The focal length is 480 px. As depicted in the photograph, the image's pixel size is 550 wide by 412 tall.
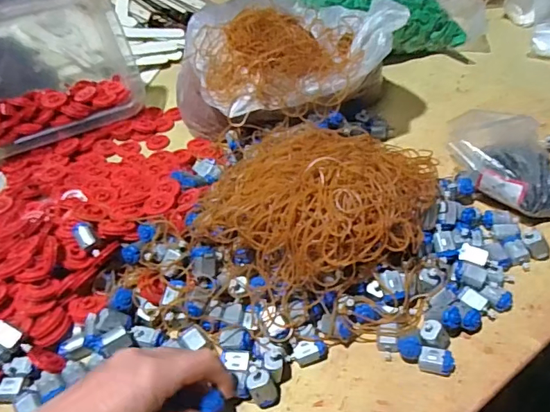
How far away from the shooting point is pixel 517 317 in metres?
0.40

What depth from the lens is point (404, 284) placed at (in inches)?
16.20

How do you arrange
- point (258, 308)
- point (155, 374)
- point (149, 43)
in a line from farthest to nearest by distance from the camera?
point (149, 43) → point (258, 308) → point (155, 374)

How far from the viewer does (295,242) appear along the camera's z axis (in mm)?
398

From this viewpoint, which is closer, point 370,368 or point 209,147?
point 370,368

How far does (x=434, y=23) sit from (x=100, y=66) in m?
0.52

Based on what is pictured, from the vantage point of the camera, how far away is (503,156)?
18.52 inches

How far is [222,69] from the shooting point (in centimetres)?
57.7

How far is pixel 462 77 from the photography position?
2.283 ft

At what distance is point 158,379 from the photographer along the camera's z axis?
322mm

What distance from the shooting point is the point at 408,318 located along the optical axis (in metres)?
0.41

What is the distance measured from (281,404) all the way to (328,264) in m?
0.12

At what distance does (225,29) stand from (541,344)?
48.9 centimetres

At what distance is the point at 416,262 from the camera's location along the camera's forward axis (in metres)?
0.42

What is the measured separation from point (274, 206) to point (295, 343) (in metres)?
0.12

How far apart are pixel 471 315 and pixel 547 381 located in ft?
1.47

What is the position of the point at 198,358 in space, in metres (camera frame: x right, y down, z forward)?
(-0.054, 0.110, 0.347)

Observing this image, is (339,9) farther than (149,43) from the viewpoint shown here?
No

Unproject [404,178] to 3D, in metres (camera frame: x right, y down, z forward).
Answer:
(0.119, -0.024, 0.427)

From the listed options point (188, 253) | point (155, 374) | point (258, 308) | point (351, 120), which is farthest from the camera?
point (351, 120)

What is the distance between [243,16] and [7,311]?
0.42 metres

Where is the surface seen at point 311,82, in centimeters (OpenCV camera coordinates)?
(4.4, -14.2, 54.9)

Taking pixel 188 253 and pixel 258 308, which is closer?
pixel 258 308
